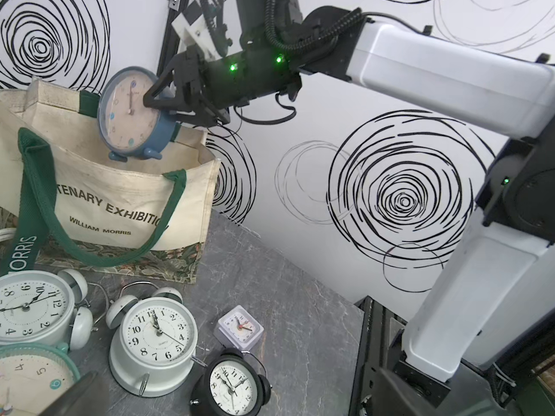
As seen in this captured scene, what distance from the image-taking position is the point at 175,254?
1.526ft

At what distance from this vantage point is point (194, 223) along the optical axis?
1.481 feet

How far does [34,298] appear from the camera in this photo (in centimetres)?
32.3

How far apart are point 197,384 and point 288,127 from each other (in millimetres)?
541

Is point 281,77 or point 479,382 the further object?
point 479,382

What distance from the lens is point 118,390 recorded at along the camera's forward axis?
1.079ft

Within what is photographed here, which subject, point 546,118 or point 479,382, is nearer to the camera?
point 546,118

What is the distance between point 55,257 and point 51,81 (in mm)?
344

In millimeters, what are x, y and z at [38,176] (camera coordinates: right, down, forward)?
(-283, -35, 306)

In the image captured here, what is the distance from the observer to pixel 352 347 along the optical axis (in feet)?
1.909

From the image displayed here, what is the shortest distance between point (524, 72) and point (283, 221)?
1.802ft

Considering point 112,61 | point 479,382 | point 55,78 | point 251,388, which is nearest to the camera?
point 251,388

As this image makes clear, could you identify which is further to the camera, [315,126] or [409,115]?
[315,126]

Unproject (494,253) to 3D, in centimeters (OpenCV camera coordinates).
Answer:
(21.9, 4.4, 32.7)

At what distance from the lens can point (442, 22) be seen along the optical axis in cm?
56.6

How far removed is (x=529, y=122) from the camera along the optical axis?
0.949 ft

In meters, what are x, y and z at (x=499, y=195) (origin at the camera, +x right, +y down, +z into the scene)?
(0.210, -0.011, 0.309)

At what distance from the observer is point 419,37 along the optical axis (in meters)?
0.302

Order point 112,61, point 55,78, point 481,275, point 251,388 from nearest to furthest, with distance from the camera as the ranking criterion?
point 481,275, point 251,388, point 55,78, point 112,61

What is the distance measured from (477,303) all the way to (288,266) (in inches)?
15.95

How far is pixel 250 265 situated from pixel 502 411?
1.889ft

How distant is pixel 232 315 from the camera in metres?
0.474

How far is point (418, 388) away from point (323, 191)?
41.9 centimetres
